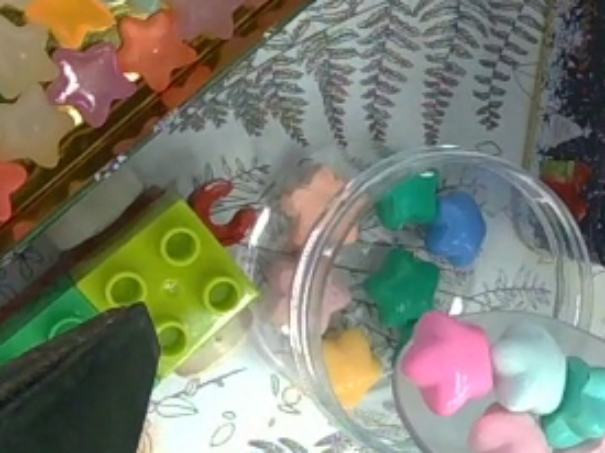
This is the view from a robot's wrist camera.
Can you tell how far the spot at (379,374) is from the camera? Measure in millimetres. The distance between the camera and the spot at (379,374) comes out to 292 millimeters.
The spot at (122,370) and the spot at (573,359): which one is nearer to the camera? Of the spot at (122,370) and the spot at (573,359), the camera is closer to the spot at (122,370).
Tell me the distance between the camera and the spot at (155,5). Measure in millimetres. Seen from the camera, the spot at (155,5) lies at a depth of 257 millimeters.
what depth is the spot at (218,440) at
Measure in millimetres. Seen from the camera, the spot at (218,440) lies at a depth of 291 millimeters.
